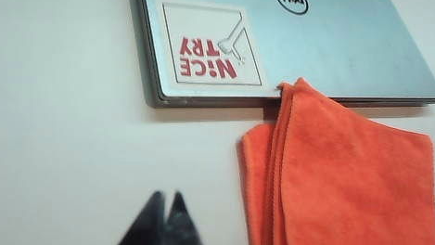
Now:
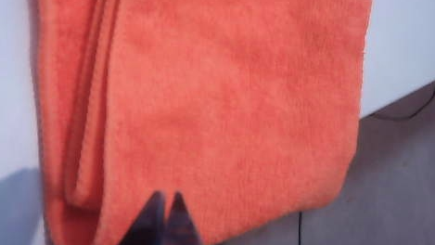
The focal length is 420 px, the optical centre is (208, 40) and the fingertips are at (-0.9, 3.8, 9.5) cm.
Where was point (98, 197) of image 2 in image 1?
out of view
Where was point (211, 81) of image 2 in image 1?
[334, 209]
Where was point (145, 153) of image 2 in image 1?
[305, 242]
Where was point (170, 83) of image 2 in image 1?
[312, 206]
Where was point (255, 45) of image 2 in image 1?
[359, 191]
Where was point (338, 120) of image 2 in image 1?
out of view
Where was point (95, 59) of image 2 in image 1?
[273, 188]
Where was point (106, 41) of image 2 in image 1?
[277, 179]
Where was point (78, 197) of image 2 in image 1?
out of view
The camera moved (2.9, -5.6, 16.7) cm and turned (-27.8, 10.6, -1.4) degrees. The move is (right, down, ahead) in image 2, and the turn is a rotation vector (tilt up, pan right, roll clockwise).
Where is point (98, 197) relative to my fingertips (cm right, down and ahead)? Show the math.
Match in image 1: out of view, so can't triangulate
Estimated depth ≈ 14.4 cm
Right of the camera = (x - centre x) × depth / focal length = (98 - 208) × 14.4 / 420 = -3.8 cm
Down from the camera = (y - centre y) × depth / focal length = (197 - 40) × 14.4 / 420 = 5.4 cm
From the fingertips = (right, down, depth) - fingertips = (-3.8, 5.4, 14.4) - (-0.9, 3.8, 9.5) = (-2.9, 1.6, 4.9) cm
Would the fingertips close on that exact spot? no
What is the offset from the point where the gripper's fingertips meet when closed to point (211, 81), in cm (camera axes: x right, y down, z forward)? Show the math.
Match in image 1: (334, 209)
Lens distortion: small
Corrected for the turn = (334, 209) rotated by (27.8, -10.6, 1.4) degrees = (245, -4)
Parallax in y = -4 - 81 = -85 px
Pixels from centre = -4 - 40 = -44 px
Depth = (focal length × move down - pixels from centre × move ahead) / parallax = (420 × (-5.6) - (-44) × 16.7) / (-85) = (-2352 - (-734.8)) / (-85) = -1617.2 / (-85) = 19.0 cm
Right of the camera = (x - centre x) × depth / focal length = (211 - 208) × 19.0 / 420 = 0.1 cm
Down from the camera = (y - centre y) × depth / focal length = (81 - 40) × 19.0 / 420 = 1.9 cm
From the fingertips = (right, down, depth) - fingertips = (0.1, 1.9, 19.0) - (-0.9, 3.8, 9.5) = (1.0, -1.9, 9.5) cm
Would the fingertips close on that exact spot? no
